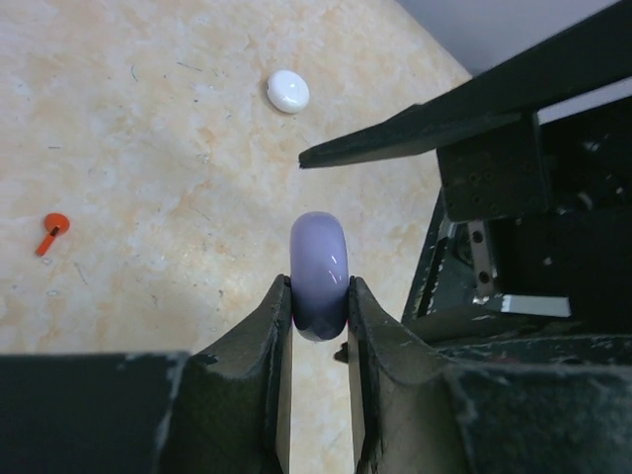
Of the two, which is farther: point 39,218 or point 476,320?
point 39,218

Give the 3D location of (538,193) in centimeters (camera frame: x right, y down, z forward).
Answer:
(8.4, -1.7, 14.8)

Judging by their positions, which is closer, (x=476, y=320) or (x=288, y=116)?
(x=476, y=320)

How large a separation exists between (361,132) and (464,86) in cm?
3.8

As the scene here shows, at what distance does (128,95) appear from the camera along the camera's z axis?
1.129ft

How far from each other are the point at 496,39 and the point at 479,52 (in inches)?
1.36

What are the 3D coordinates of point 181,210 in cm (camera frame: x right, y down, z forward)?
(-12.3, -2.4, 33.8)

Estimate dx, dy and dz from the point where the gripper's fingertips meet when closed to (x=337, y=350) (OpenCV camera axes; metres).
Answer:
(0.015, 0.090, 0.226)

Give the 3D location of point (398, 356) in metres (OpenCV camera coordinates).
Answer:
(0.015, 0.023, 0.075)

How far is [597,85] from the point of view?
0.11 m

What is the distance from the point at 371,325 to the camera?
9.7 centimetres

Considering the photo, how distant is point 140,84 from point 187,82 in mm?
44

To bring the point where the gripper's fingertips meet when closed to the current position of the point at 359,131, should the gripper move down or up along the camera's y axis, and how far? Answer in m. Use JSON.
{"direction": "up", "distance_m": 0.057}

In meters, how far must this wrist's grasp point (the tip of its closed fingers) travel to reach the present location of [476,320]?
0.06

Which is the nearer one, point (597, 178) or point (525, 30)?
point (597, 178)

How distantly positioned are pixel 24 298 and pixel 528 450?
323 millimetres

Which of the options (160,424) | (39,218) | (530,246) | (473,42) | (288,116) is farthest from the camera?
(473,42)

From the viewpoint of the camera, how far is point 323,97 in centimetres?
46.7

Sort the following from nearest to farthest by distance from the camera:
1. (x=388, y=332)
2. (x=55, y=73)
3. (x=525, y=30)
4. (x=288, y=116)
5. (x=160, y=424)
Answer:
1. (x=160, y=424)
2. (x=388, y=332)
3. (x=55, y=73)
4. (x=288, y=116)
5. (x=525, y=30)

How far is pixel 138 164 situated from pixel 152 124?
43mm

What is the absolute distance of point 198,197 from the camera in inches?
13.78

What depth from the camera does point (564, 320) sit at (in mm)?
134

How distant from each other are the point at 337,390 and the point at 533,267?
248 millimetres

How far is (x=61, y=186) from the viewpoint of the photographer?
0.970 ft

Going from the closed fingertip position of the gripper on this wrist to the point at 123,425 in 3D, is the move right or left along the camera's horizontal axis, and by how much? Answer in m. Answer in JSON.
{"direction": "left", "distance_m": 0.017}

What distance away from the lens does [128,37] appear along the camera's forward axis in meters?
0.36

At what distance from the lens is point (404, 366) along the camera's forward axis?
0.225 feet
